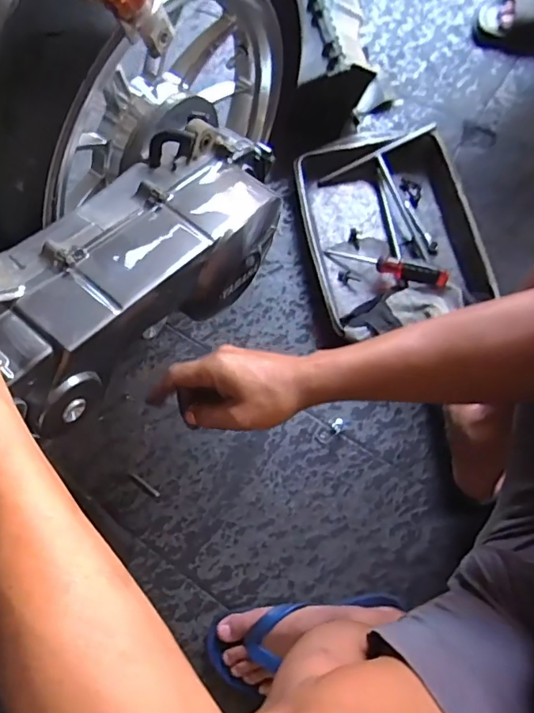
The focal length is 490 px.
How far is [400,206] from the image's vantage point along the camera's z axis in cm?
86.4

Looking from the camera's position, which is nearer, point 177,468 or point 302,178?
point 177,468

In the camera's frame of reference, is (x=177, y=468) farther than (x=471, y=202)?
No

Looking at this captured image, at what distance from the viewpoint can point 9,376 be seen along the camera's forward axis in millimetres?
356

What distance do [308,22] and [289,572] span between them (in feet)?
2.69

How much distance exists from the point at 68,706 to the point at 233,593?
506 mm

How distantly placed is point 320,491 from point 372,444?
103 millimetres

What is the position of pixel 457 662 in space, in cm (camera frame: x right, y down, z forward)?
(12.9, 21.3, 34.9)

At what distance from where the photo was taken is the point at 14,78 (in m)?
0.37

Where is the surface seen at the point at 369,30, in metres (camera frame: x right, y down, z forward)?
(0.177, -0.597, 0.992)

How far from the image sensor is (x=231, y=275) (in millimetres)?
518

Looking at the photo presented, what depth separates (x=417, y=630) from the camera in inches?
15.16

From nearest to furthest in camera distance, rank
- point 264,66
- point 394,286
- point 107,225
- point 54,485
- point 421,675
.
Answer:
point 54,485 → point 421,675 → point 107,225 → point 264,66 → point 394,286

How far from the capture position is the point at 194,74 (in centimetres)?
59.9

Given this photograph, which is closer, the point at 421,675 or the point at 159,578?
the point at 421,675

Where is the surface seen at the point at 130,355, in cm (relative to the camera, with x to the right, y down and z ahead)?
(-22.3, 0.2, 77.2)

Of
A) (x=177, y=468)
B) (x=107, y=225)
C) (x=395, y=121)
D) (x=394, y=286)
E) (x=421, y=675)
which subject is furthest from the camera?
(x=395, y=121)

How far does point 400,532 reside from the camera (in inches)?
27.61

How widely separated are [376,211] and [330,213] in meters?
0.07

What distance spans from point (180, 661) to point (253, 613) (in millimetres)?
429

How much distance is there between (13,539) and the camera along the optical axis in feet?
0.78

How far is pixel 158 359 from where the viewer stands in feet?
2.56

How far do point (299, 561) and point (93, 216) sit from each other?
0.52 m
